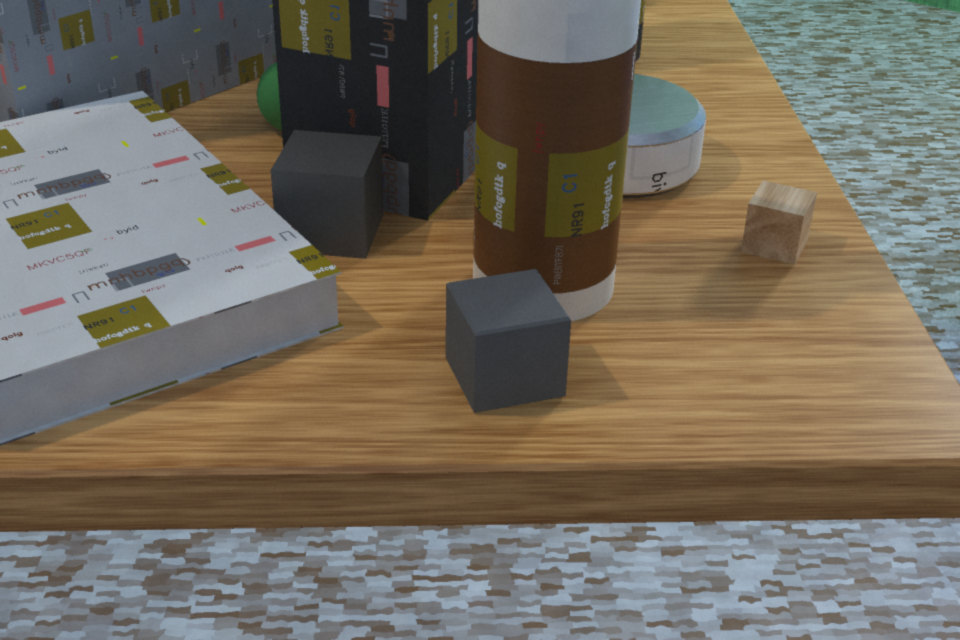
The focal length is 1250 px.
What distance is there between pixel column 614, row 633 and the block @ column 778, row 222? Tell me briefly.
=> ~1124mm
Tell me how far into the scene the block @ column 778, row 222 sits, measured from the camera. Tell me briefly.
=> I'd estimate 567mm.
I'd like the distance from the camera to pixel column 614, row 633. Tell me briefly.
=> Close to 1598mm.
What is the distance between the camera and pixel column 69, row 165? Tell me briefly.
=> Its depth is about 582mm.
